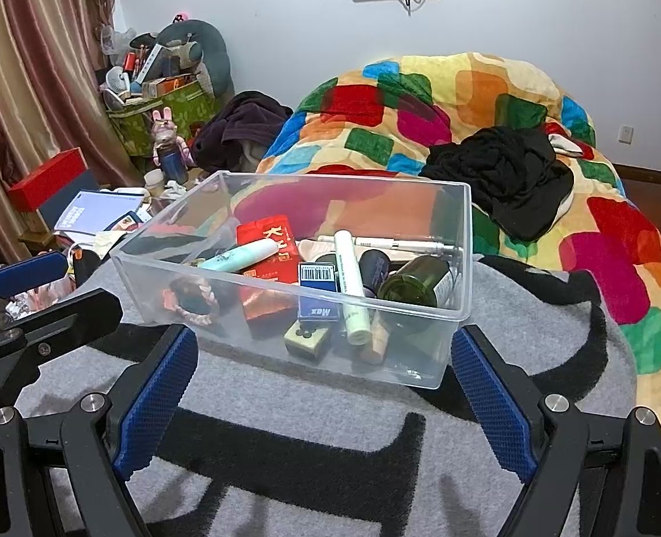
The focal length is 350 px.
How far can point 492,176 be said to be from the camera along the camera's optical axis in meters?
0.576

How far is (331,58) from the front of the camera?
1546mm

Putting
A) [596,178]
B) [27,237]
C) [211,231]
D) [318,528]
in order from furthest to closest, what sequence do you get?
[27,237], [596,178], [211,231], [318,528]

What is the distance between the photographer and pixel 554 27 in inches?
42.56

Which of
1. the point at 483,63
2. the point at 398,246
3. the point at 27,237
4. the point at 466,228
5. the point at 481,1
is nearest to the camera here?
the point at 466,228

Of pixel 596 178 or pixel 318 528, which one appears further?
pixel 596 178

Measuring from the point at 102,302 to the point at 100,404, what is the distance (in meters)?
0.064

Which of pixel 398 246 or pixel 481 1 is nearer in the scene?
pixel 398 246

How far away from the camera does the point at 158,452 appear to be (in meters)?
0.181

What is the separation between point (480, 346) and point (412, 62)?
91.0 cm

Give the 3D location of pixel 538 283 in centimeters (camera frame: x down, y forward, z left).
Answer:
(1.6, 25.4, -17.2)

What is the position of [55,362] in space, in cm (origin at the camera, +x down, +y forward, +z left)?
(9.2, 23.9, 24.7)

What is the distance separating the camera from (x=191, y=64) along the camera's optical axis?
1539 mm

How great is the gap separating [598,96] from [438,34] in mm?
885

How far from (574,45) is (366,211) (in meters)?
1.676

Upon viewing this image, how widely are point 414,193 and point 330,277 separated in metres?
0.108

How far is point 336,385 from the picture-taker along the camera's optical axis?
221 mm

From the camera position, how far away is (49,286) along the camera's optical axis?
1.963 feet

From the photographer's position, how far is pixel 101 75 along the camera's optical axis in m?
1.522

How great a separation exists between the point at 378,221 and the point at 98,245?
0.733m

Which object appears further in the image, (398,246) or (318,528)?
(398,246)

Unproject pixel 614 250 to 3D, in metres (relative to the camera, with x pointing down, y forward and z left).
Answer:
(-0.017, 0.418, -0.444)

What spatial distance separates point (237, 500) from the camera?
6.20 inches
